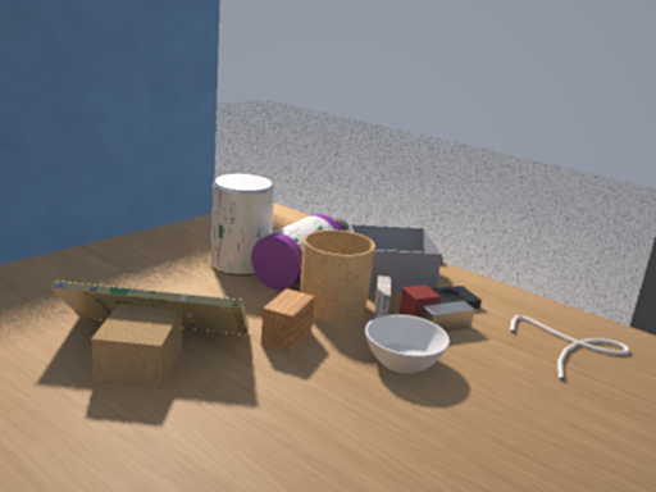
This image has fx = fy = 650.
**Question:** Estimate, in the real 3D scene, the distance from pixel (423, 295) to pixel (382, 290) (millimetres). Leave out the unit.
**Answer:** 45

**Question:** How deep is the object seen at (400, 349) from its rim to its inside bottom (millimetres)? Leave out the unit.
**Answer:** 25

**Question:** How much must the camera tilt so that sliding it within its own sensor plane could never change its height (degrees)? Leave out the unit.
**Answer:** 69

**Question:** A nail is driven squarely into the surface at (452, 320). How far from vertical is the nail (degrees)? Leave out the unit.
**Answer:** 90

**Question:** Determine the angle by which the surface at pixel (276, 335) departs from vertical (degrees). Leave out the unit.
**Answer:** 0

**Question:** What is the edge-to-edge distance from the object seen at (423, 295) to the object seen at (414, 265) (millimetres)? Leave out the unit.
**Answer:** 46

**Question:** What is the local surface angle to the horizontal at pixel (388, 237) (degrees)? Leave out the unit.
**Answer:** 90

